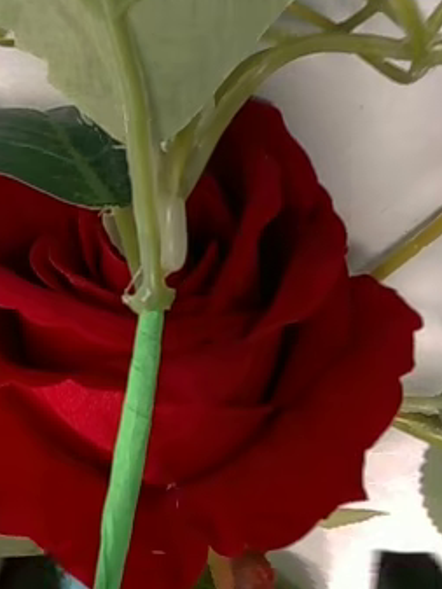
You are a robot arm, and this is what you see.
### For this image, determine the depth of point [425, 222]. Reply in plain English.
The camera is separated from point [425, 222] by 0.146 m.

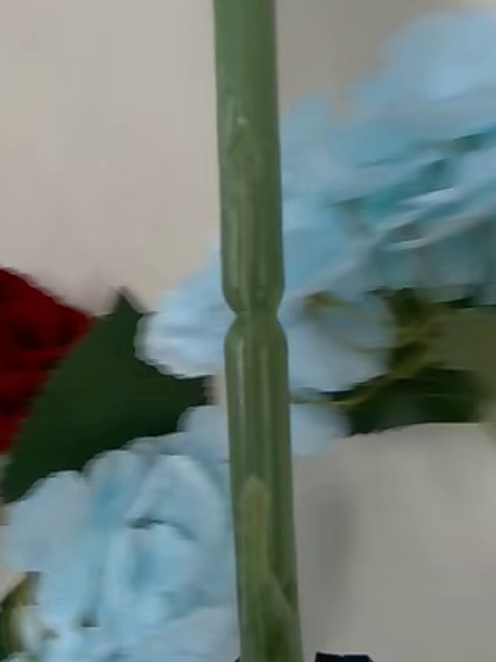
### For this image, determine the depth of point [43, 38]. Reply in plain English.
The camera is separated from point [43, 38] by 0.307 m.

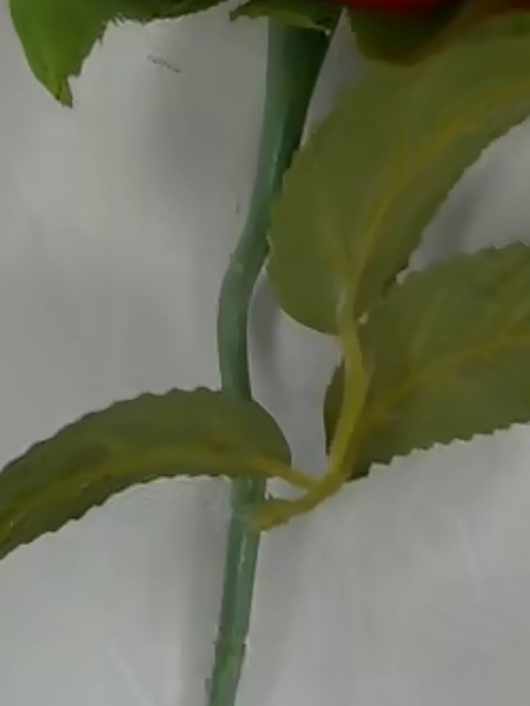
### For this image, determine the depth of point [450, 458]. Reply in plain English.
The camera is separated from point [450, 458] by 0.140 m.

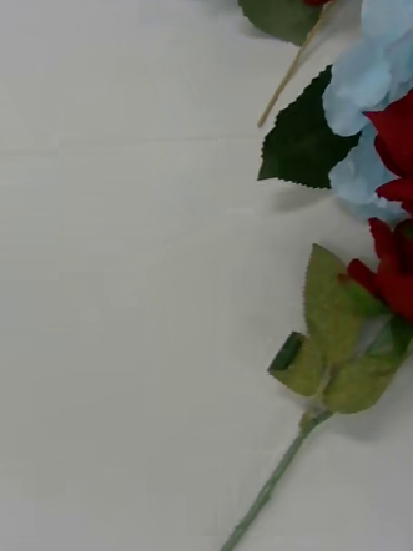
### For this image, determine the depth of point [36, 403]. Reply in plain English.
The camera is separated from point [36, 403] by 0.349 m.

